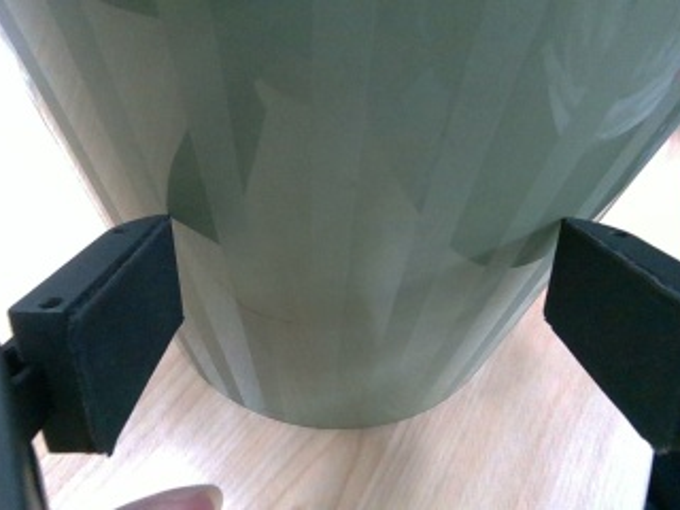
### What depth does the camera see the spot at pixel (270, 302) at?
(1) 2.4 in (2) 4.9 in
2

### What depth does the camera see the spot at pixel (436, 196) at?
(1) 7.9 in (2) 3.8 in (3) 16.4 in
2

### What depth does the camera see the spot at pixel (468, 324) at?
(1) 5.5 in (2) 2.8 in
1

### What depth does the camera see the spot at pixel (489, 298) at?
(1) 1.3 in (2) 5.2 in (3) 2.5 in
2

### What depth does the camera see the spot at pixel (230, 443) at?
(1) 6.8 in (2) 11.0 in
1

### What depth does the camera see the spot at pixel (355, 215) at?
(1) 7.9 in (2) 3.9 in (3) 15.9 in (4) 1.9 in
2

